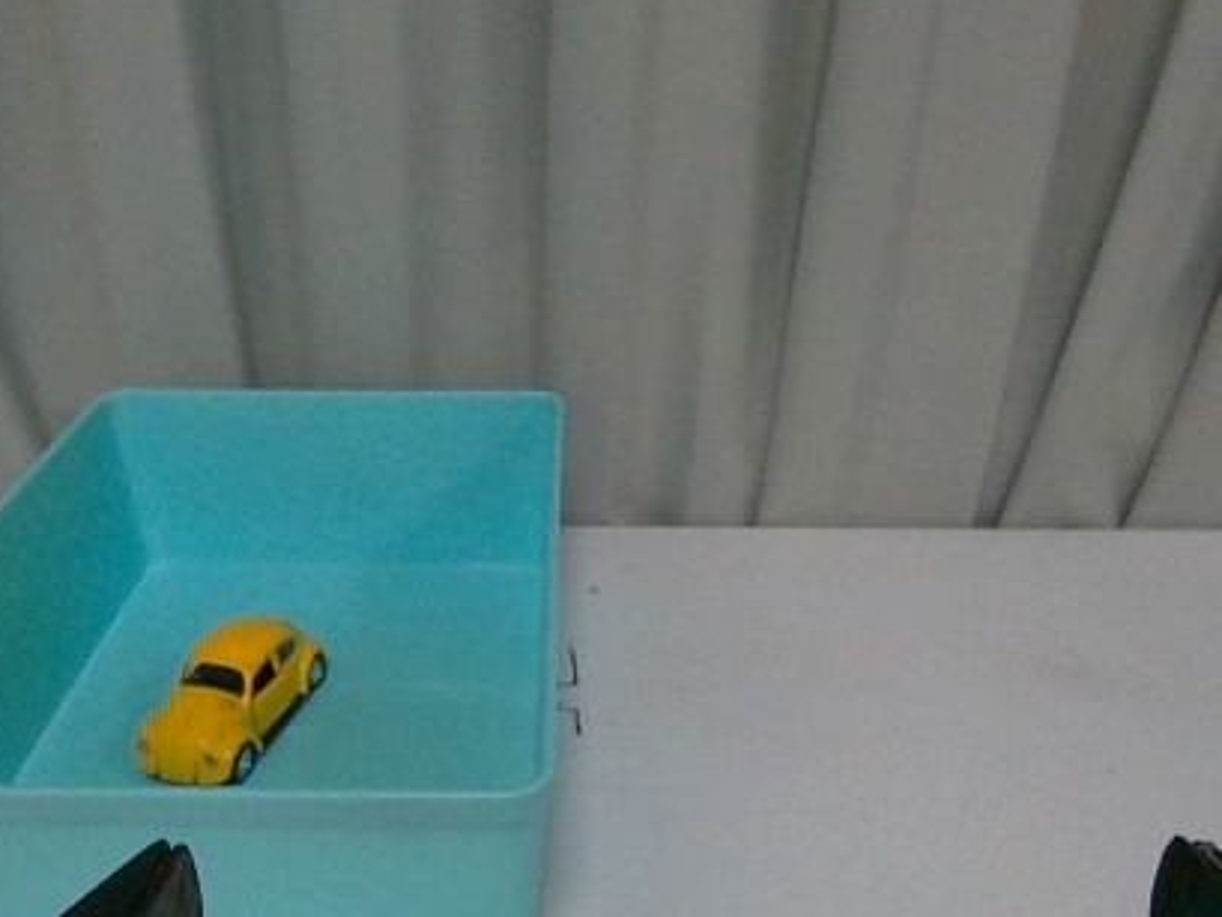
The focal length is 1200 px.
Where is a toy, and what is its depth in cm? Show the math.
Location: (249, 670)
Edge pixels: (182, 668), (271, 739)
Apparent size = √((271 - 182)² + (739 - 668)²) = 114 px
Real size ≈ 4.8 cm
Depth = focal length · real size / apparent size = 1200 · 4.8 / 114 = 50.5 cm
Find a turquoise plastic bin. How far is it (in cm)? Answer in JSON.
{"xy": [85, 610], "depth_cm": 57.0}
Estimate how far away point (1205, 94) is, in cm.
54.1
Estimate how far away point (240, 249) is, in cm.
58.6
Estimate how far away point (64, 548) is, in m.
0.553
